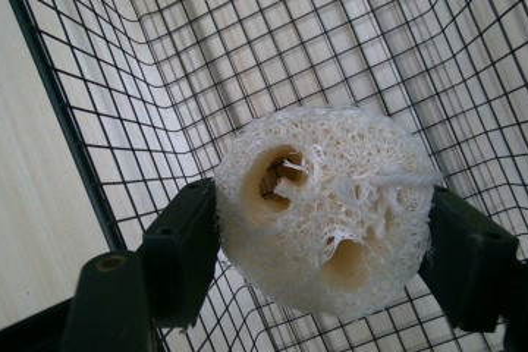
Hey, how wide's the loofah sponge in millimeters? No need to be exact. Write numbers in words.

Fifty-eight millimetres

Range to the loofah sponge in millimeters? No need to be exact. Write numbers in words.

Eighty-two millimetres

